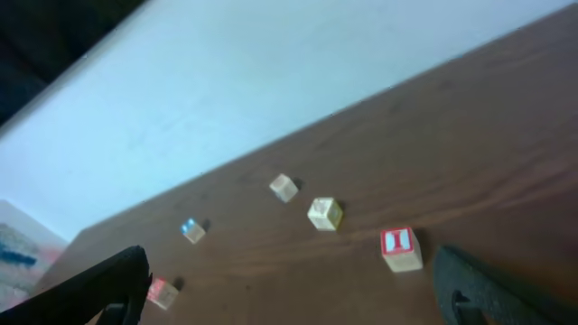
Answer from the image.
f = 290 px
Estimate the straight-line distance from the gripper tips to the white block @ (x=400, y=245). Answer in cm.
21.5 centimeters from the fingertips.

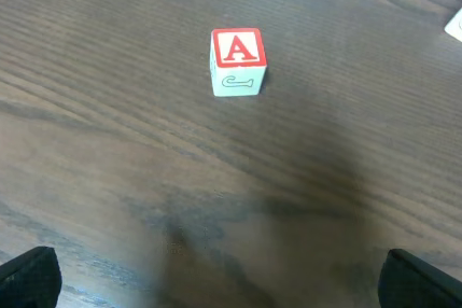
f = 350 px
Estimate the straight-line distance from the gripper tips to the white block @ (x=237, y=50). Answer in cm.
14.3 centimeters from the fingertips.

